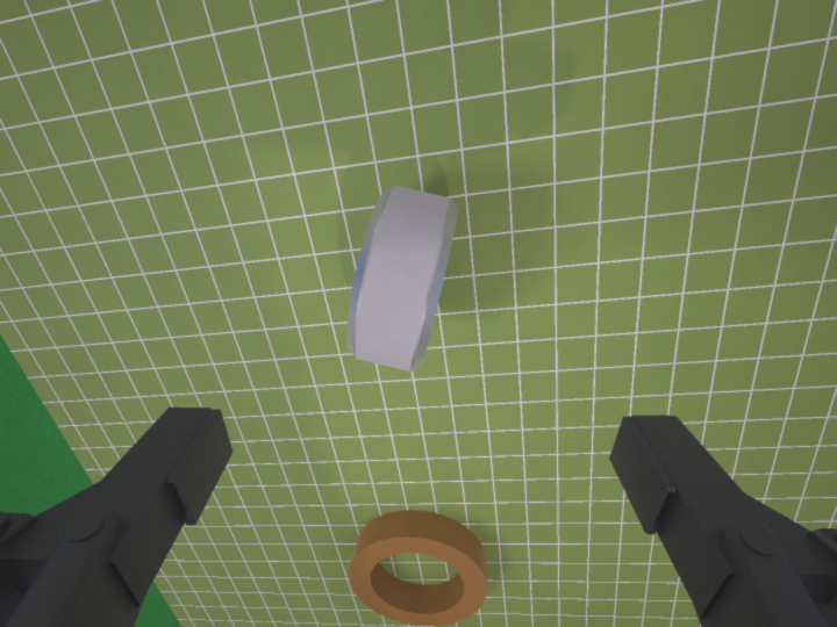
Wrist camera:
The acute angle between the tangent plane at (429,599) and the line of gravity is 0 degrees.
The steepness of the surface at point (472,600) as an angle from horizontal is 0 degrees.
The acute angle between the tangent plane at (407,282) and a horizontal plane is 22 degrees.
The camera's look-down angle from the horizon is 64 degrees.
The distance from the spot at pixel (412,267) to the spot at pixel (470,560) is 25.7 cm.
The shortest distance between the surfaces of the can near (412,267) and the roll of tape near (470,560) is 16.6 cm.
